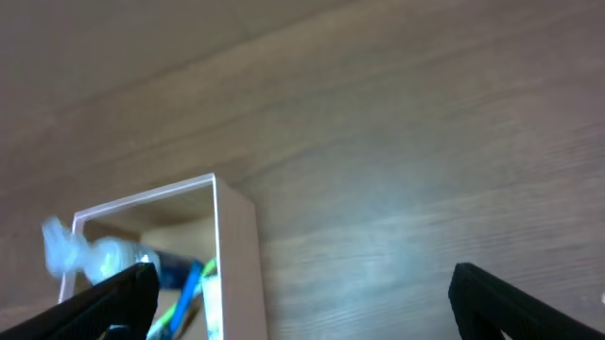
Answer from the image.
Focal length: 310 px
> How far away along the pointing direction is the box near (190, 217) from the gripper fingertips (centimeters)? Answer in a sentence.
The axial distance from the jaws to the box near (190, 217) is 28.3 cm.
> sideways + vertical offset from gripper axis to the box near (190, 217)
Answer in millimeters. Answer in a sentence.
The alignment correction needed for the box near (190, 217) in gripper coordinates is 153 mm to the left and 165 mm down.
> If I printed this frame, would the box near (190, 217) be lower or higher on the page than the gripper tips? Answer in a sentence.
The box near (190, 217) is higher in the frame.
